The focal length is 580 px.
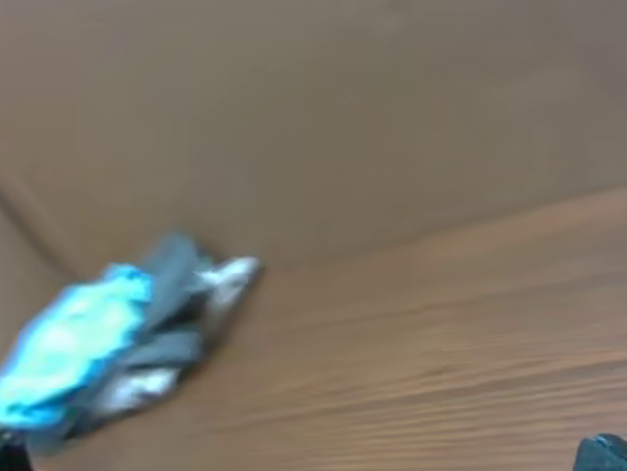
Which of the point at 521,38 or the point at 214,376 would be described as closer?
the point at 521,38

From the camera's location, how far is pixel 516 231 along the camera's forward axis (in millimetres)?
597

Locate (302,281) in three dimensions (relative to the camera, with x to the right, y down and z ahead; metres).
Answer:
(-0.014, 0.059, 0.746)

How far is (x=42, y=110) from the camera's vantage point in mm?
851

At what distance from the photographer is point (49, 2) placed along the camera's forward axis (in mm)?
738

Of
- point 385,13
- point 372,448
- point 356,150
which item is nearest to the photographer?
point 372,448

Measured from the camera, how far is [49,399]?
24.52 inches

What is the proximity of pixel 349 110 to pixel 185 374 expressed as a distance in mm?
349

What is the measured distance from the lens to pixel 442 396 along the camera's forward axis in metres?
0.422

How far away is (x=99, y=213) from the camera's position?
93.0 centimetres

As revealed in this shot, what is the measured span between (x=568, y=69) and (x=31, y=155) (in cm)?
78.3

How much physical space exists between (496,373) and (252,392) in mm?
240

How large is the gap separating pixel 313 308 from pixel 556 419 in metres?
0.340

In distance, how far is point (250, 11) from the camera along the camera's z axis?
0.633 meters

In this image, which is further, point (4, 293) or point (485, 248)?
point (4, 293)

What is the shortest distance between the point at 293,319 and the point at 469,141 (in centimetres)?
27.1

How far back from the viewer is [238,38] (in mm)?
657

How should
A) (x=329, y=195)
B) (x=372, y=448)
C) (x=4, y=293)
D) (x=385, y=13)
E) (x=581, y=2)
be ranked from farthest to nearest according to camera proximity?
(x=4, y=293) > (x=329, y=195) > (x=385, y=13) > (x=581, y=2) > (x=372, y=448)

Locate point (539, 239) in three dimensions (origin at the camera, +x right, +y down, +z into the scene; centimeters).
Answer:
(21.5, 0.5, 55.8)

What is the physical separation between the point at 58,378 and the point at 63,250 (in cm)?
44.3

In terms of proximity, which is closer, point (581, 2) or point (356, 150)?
point (581, 2)

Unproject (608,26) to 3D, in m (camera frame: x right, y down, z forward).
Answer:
(0.253, -0.180, 0.507)

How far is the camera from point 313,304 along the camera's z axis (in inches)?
26.31
